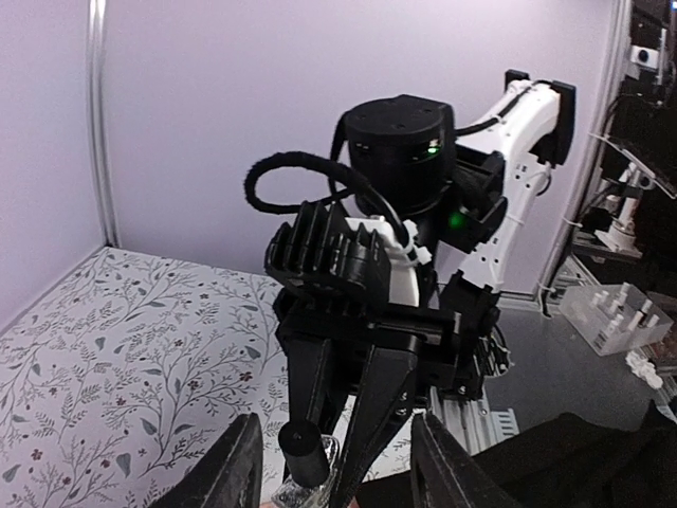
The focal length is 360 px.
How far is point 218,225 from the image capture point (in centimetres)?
72.9

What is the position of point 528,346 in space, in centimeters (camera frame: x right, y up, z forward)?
(35.6, -18.0, 58.4)

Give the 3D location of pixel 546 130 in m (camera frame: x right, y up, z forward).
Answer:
(0.250, 0.140, 0.362)

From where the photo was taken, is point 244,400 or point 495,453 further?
point 244,400

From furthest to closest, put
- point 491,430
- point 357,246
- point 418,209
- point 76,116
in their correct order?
point 76,116
point 491,430
point 418,209
point 357,246

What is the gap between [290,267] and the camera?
0.108 m

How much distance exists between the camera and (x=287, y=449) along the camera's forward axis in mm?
104

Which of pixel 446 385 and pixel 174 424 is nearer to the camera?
pixel 446 385

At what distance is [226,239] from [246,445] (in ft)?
2.296

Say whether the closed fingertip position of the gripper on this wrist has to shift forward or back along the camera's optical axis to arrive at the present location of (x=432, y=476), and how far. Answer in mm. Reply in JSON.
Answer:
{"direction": "back", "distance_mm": 32}

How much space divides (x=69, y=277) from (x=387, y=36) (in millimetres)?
762

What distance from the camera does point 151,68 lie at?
59.2 centimetres

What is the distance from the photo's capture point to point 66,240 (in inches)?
24.36

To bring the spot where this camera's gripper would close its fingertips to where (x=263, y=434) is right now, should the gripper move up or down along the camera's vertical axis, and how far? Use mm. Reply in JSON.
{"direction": "down", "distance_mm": 174}

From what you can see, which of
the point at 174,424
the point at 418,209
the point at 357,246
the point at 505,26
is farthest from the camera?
the point at 505,26

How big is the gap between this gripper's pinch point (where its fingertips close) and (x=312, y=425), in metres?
0.019

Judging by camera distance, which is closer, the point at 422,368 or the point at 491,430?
the point at 422,368

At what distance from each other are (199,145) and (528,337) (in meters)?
0.738

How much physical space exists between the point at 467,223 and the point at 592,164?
1.751 feet

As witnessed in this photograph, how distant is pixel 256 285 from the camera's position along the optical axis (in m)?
0.672

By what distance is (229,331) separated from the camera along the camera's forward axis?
21.68 inches

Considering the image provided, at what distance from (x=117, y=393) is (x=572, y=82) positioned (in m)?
0.901

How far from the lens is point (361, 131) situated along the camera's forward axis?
0.183m

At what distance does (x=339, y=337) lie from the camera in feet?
0.549

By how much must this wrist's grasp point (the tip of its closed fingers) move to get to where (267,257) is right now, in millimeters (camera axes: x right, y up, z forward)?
(-22, 49, 20)

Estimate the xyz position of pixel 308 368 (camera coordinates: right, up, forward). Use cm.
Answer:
(-1.3, -5.6, 16.1)

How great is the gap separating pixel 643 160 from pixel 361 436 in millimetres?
681
